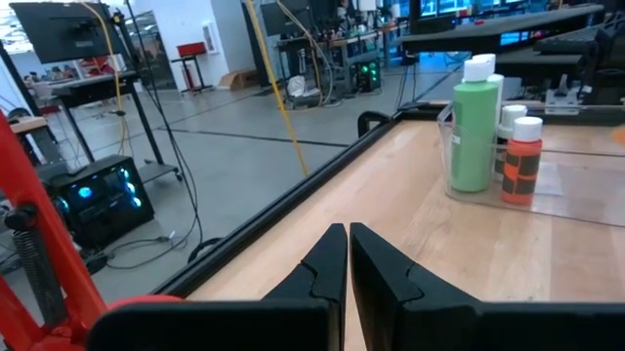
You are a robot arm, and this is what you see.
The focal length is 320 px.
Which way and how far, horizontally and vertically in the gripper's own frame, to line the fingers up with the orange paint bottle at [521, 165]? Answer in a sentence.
Go 22.5 cm right and 5.2 cm down.
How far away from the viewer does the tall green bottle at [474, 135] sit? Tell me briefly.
Somewhere near 39.0 cm.
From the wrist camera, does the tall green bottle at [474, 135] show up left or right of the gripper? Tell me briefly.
Easy: right.
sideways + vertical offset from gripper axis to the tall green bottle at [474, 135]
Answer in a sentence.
Move 18.5 cm right and 2.6 cm down.
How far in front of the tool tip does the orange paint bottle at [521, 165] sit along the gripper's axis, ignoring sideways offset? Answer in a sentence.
I'd say 24.7 cm.
